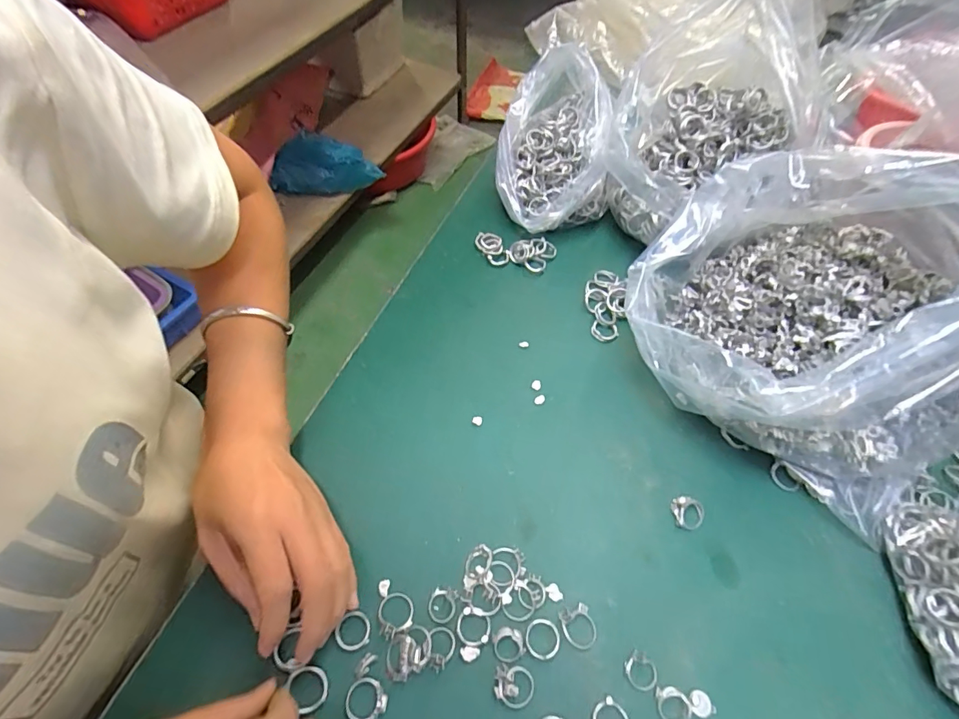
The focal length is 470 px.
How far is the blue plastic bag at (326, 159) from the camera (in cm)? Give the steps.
Edges: (272, 166), (384, 175)
Actual size ~ 29.9 cm
Apparent size = sqrt((384 - 272)**2 + (175 - 166)**2) = 112 px
Depth = focal length * actual size / apparent size = 470 * 29.9 / 112 = 125.5 cm
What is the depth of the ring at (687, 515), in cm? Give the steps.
Edges: (687, 495), (687, 530)
Actual size ~ 2.4 cm
Apparent size = 530 - 495 = 35 px
Depth = focal length * actual size / apparent size = 470 * 2.4 / 35 = 32.2 cm
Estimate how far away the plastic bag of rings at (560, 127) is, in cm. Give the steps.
Edges: (559, 45), (548, 231)
Actual size ~ 18.2 cm
Apparent size = sqrt((559 - 548)**2 + (231 - 45)**2) = 186 px
Depth = focal length * actual size / apparent size = 470 * 18.2 / 186 = 46.0 cm
